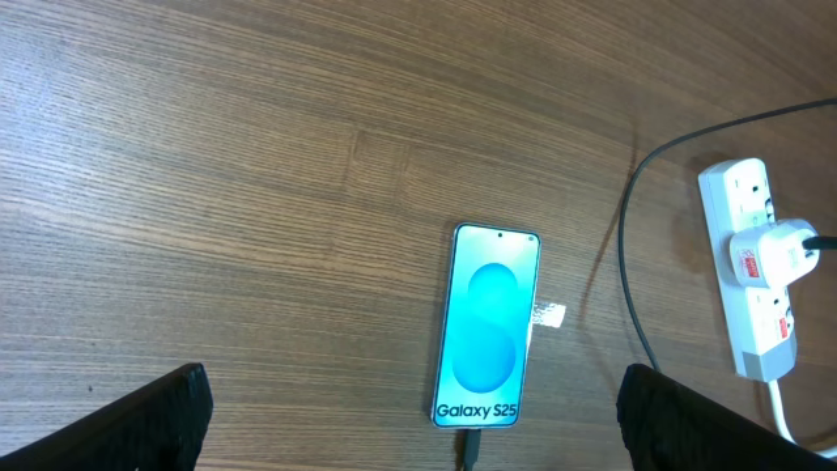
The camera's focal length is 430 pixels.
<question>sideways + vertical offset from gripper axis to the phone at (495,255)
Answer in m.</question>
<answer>0.055 m right, 0.076 m down</answer>
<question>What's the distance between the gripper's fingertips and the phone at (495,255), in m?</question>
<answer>Around 0.222 m</answer>
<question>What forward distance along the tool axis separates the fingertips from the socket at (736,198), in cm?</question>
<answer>Around 27.5 cm</answer>
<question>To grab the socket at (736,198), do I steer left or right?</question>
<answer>Right</answer>
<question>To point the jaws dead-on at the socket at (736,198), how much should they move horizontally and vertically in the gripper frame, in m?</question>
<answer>0.278 m right, 0.059 m down</answer>
